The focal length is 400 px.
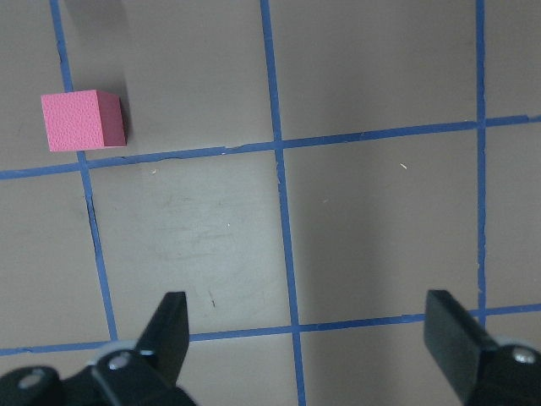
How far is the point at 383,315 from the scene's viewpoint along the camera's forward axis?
508 millimetres

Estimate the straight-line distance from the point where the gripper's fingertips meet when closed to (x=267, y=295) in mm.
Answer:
357

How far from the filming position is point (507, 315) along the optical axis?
0.50m

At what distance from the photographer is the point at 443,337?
0.419 ft

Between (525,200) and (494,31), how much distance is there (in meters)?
0.20

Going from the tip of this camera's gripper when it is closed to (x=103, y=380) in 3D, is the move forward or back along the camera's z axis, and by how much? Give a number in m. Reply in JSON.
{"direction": "back", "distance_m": 0.068}

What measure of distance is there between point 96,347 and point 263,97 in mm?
390

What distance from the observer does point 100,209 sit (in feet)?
1.61

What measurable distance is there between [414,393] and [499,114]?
0.37 meters

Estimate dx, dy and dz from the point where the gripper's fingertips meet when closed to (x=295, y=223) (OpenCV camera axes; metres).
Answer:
(0.011, -0.012, 0.330)

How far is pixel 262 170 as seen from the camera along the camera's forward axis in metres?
0.48

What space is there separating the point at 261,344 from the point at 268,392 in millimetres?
71

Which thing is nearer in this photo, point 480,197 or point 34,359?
point 480,197

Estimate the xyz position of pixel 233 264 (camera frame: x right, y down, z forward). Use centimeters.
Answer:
(-5.5, 7.9, 49.9)

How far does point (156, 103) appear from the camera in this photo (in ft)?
1.53

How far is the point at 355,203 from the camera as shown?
48.3 cm

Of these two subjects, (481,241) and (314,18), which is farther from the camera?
(481,241)

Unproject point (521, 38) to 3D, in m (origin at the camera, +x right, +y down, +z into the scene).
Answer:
(0.276, -0.185, 0.445)

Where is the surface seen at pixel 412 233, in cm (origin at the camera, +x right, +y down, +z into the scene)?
(16.7, 3.8, 48.7)

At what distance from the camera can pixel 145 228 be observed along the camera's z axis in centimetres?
49.3

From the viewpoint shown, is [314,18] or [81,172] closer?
[314,18]

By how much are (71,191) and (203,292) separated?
0.673 ft

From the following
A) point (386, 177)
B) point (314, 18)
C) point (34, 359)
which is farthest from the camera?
point (34, 359)

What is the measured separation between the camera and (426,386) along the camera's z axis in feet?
1.72

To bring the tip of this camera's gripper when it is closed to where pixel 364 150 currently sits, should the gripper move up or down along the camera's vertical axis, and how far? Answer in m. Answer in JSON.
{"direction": "up", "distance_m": 0.100}

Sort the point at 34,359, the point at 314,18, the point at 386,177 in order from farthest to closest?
the point at 34,359, the point at 386,177, the point at 314,18

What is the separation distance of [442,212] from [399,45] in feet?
0.67
